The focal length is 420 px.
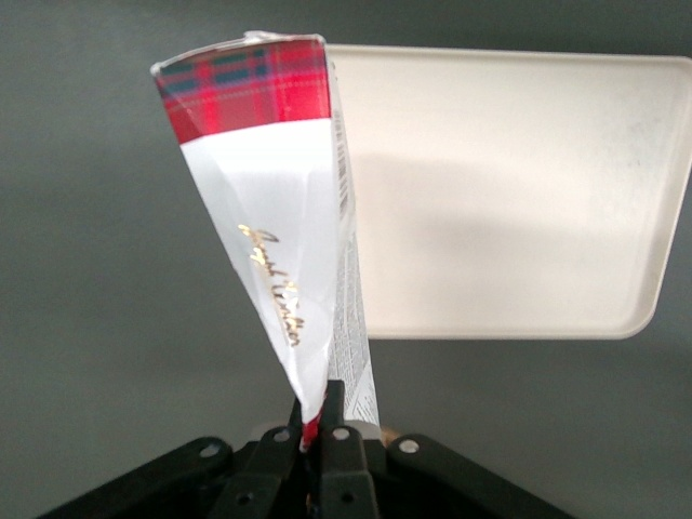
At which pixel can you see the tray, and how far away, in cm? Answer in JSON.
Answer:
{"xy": [509, 196], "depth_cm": 40.3}

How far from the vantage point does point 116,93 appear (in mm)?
364

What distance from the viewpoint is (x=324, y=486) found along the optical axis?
0.292 ft

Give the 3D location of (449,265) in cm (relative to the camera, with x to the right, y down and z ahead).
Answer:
(10.0, 0.0, 42.0)

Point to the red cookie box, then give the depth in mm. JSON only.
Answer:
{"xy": [275, 216], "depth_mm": 117}

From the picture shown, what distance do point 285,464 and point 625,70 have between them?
438mm

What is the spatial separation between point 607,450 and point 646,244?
0.250 metres

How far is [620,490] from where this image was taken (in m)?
0.508

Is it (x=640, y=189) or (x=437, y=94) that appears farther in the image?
(x=640, y=189)

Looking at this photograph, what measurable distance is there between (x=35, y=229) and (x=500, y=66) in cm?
45.4

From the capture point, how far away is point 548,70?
0.372 m

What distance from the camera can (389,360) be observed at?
0.449m

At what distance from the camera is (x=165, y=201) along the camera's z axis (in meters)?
0.392

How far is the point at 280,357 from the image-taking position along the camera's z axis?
12.5 centimetres

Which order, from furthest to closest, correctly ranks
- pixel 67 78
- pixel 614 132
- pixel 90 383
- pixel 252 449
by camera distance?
pixel 90 383
pixel 614 132
pixel 67 78
pixel 252 449

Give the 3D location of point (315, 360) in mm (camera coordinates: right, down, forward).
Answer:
(-10, 29, 127)

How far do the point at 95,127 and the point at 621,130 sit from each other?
48.0 centimetres

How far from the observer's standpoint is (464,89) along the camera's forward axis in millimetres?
374

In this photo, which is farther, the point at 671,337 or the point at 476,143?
the point at 671,337
